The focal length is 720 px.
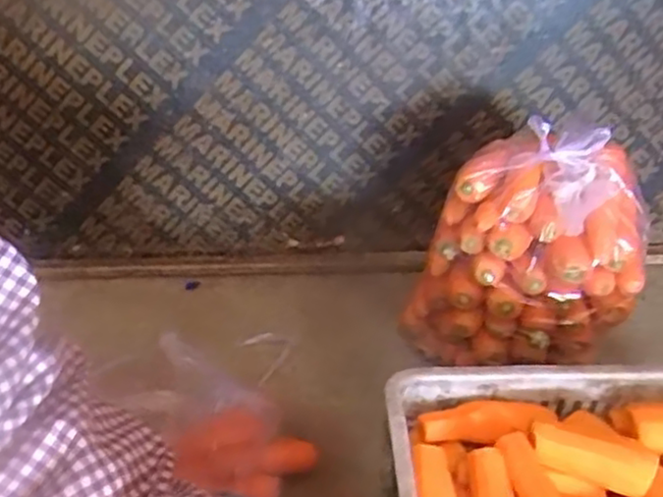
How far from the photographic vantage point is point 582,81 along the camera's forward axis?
108.6 centimetres

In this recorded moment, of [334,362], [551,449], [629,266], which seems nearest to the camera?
[551,449]

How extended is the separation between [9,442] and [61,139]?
0.902 m

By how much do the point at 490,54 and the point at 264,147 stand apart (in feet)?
1.198

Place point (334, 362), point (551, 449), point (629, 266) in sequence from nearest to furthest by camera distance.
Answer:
point (551, 449) < point (629, 266) < point (334, 362)

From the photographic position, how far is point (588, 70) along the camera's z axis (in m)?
1.065

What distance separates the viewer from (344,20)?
105.0 centimetres

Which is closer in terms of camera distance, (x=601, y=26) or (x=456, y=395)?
(x=456, y=395)

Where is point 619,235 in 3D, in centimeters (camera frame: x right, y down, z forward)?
(30.8, -1.4, 77.9)

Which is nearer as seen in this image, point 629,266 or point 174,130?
point 629,266

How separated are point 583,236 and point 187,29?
0.635 meters

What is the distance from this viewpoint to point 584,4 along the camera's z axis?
3.434 ft

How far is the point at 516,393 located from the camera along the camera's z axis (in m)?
0.667

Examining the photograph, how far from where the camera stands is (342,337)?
104.5 centimetres

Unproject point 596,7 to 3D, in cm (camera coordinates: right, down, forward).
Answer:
(37.8, -34.4, 103.6)

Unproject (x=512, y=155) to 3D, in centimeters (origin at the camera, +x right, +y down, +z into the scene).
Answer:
(20.1, -10.3, 80.5)

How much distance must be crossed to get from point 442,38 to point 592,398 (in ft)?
1.994

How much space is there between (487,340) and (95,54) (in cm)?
68.8

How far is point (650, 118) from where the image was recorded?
1.080 metres

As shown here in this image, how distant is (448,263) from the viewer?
88.6 centimetres

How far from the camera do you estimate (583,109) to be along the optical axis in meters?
1.111

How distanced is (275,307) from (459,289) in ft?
1.088
